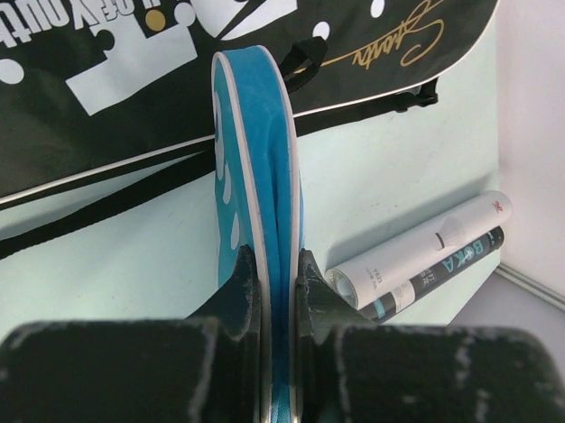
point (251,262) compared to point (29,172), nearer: point (251,262)
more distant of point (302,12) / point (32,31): point (302,12)
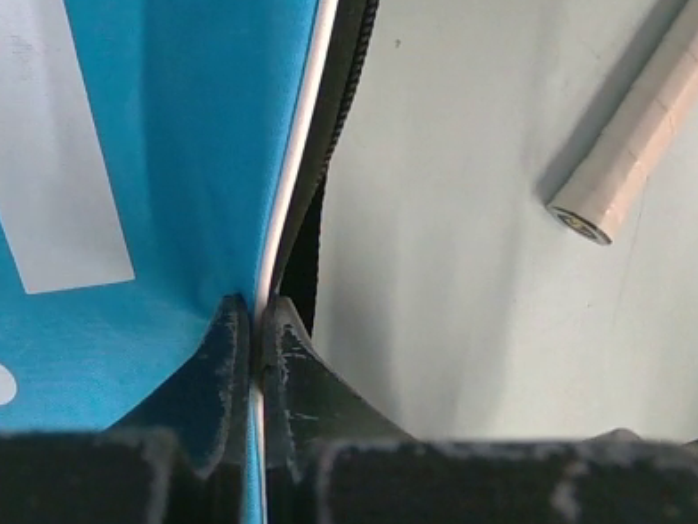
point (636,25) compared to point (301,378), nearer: point (301,378)
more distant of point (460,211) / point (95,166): point (460,211)
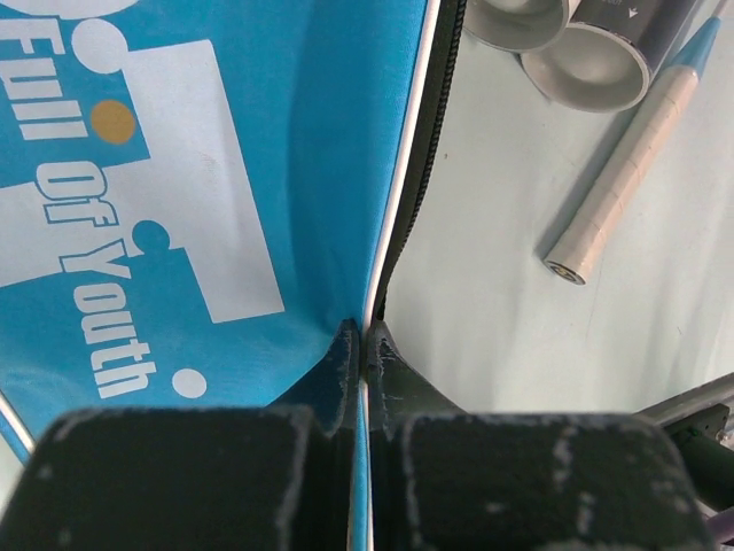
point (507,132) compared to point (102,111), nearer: point (102,111)
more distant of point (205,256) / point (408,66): point (205,256)
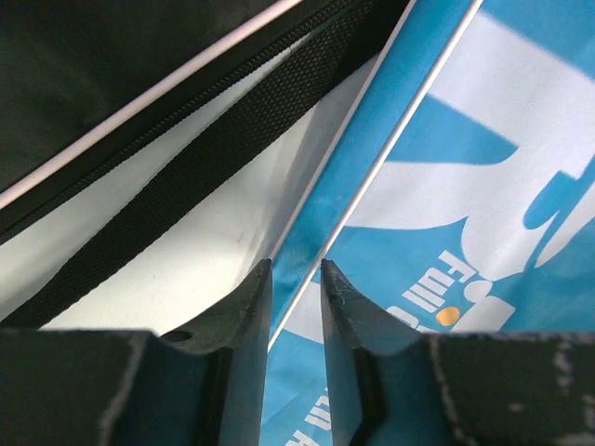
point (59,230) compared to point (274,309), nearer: point (59,230)
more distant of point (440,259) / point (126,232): point (440,259)
